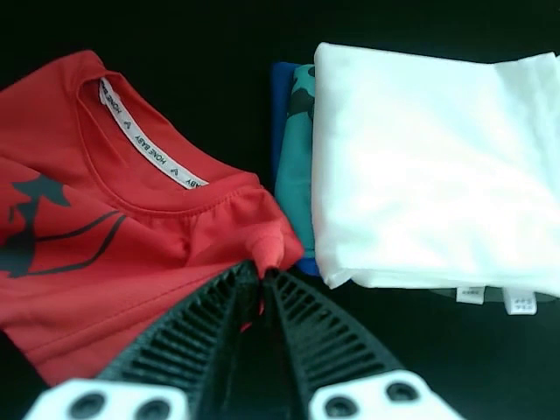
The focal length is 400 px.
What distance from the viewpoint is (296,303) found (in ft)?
0.357

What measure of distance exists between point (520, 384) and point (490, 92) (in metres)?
0.176

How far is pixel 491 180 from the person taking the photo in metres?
0.213

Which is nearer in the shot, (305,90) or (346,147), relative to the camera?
(346,147)

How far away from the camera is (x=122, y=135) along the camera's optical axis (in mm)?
268

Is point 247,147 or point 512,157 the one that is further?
point 247,147

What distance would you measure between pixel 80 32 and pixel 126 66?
1.94 inches

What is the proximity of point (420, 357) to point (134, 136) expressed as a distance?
9.00 inches

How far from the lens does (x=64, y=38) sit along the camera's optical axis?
0.305 m

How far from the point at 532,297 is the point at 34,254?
0.263m

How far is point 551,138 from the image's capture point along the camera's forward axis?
0.750 feet

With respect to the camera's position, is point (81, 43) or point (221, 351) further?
point (81, 43)

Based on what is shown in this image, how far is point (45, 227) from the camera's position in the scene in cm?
22.0

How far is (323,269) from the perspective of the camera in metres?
0.186

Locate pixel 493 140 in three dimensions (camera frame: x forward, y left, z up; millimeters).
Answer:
(225, -123, 36)

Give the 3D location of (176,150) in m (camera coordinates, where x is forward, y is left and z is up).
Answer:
(0.264, 0.066, 0.036)

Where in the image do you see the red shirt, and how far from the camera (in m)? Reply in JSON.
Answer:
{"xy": [115, 254], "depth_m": 0.222}

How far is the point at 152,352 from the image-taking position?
89 mm
